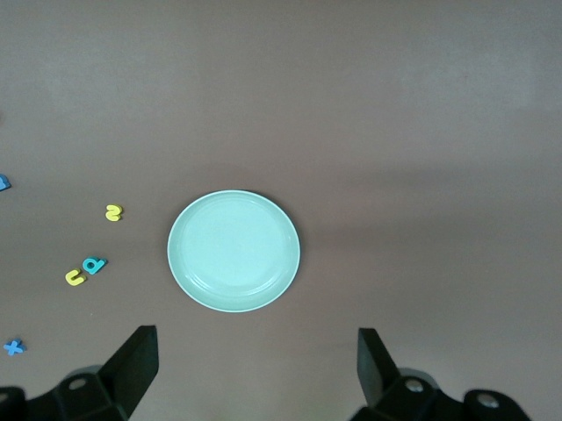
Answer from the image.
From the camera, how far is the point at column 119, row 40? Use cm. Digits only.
44.7
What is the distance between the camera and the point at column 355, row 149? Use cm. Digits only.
50.0
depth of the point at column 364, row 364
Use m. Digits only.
0.135
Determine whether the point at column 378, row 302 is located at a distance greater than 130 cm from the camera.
nope
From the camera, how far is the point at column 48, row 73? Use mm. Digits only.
454
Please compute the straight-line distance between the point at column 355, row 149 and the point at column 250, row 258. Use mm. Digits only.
231
